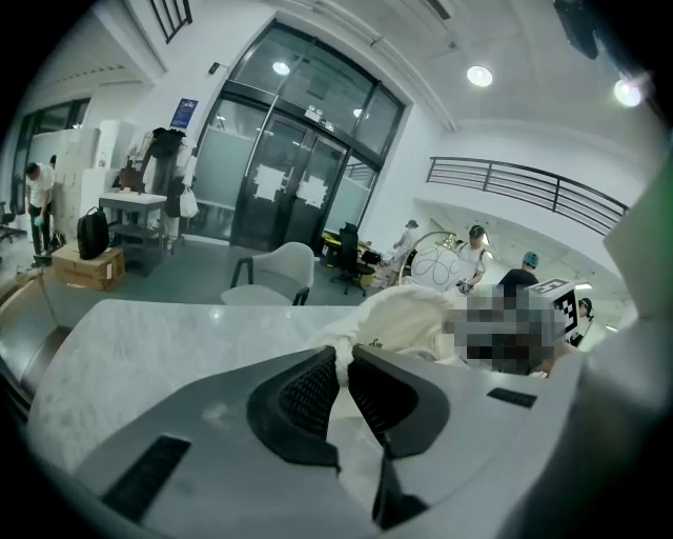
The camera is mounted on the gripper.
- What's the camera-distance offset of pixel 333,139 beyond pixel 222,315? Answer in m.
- 2.18 metres.
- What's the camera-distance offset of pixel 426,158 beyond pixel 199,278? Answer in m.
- 1.95 metres.
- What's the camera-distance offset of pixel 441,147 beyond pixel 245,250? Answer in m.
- 0.68 metres.
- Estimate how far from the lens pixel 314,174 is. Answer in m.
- 2.72 metres.
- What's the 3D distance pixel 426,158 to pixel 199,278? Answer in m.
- 5.25 metres.
